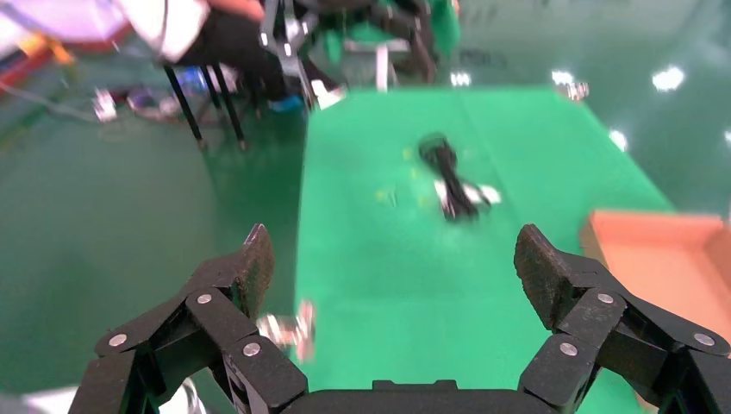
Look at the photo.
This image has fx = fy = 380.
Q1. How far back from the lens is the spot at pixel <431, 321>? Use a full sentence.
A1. The camera depth at the spot at pixel <431, 321> is 1.5 feet.

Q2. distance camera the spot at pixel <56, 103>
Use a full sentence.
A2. The spot at pixel <56, 103> is at a depth of 7.6 feet.

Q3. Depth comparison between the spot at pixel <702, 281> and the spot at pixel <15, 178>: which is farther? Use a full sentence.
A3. Between the spot at pixel <702, 281> and the spot at pixel <15, 178>, the one lying at greater depth is the spot at pixel <15, 178>.

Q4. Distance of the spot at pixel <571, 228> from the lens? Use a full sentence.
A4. In this image, the depth of the spot at pixel <571, 228> is roughly 1.9 feet.

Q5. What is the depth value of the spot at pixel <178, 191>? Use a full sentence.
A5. Along the camera's viewing axis, the spot at pixel <178, 191> is 5.9 feet out.

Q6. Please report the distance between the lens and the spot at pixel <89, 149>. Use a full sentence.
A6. From the lens, the spot at pixel <89, 149> is about 6.6 feet away.

